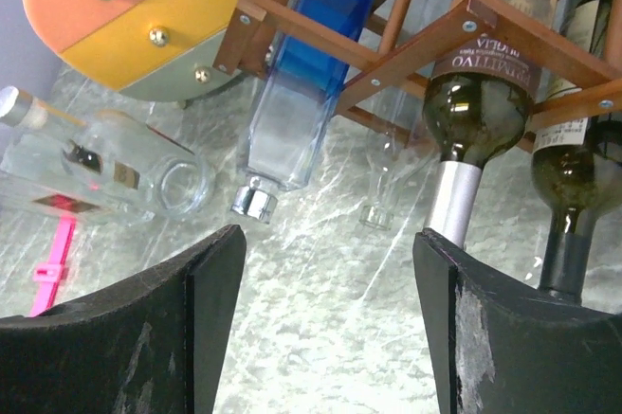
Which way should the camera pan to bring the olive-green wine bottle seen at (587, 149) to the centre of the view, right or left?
right
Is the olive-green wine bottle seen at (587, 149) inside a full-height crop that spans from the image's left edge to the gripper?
no
